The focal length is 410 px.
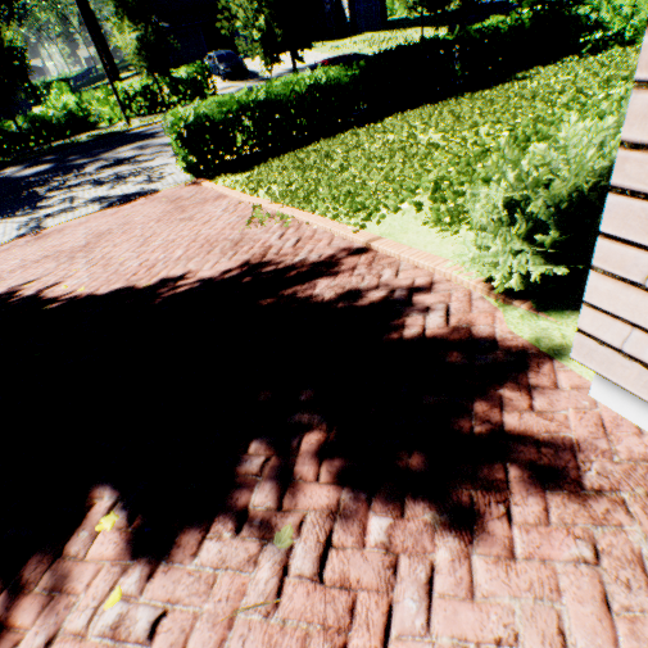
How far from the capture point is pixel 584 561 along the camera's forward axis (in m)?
1.83

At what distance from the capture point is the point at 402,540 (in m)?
2.03

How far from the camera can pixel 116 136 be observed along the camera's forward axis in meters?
20.1

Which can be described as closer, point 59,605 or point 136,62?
point 59,605

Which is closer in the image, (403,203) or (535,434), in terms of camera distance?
(535,434)

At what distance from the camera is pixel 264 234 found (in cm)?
588

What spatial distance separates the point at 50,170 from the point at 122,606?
1920 cm

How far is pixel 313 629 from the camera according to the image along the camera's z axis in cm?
182

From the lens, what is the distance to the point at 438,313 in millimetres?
3355

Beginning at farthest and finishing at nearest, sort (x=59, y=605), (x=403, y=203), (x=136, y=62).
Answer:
(x=136, y=62), (x=403, y=203), (x=59, y=605)

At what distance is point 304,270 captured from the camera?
15.0ft

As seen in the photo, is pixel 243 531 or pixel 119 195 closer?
pixel 243 531

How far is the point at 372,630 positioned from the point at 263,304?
2891mm

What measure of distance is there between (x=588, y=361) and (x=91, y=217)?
37.5 ft

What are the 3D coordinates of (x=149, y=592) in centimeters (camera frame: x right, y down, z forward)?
(-85, 130, 207)

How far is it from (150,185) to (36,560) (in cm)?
1146

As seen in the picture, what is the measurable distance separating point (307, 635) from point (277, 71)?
1303 inches

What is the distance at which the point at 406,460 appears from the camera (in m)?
2.37

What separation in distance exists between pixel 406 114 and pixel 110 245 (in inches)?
369

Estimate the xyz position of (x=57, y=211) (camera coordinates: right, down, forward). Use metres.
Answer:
(-7.59, -3.24, 11.38)

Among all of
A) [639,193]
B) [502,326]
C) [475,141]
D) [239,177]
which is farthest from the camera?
[239,177]

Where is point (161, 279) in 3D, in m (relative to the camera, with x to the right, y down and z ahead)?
(-2.14, -0.61, 5.34)

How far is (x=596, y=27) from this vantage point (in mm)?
14200
